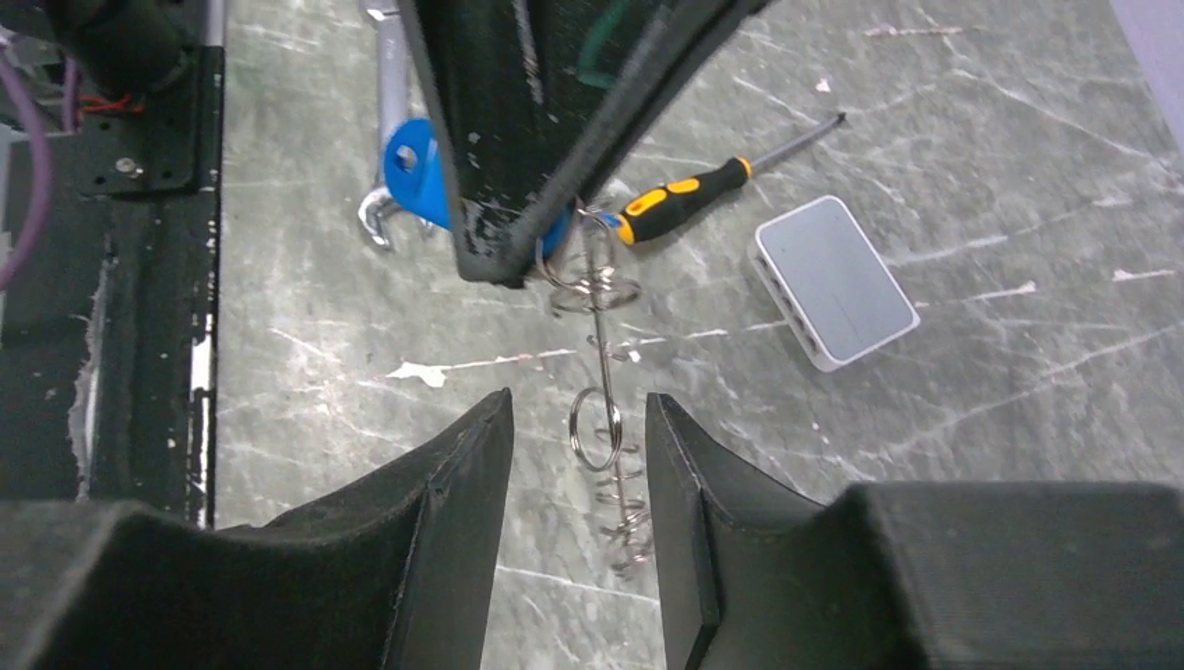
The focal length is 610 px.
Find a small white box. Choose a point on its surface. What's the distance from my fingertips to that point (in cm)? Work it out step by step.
Where the fingertips would meet: at (579, 408), depth ~ 14.9 cm
Small white box: at (835, 279), depth ~ 38.8 cm
Ahead = object depth - fingertip depth = 38.8 - 14.9 = 23.9 cm
Right of the fingertips ~ 15.5 cm
Down from the fingertips ~ -5.2 cm
Distance = sqrt(ahead**2 + right**2 + down**2) = sqrt(23.9**2 + 15.5**2 + (-5.2)**2) = 29.0 cm
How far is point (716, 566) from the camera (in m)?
0.057
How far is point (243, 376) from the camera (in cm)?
36.7
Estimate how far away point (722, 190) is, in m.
0.410
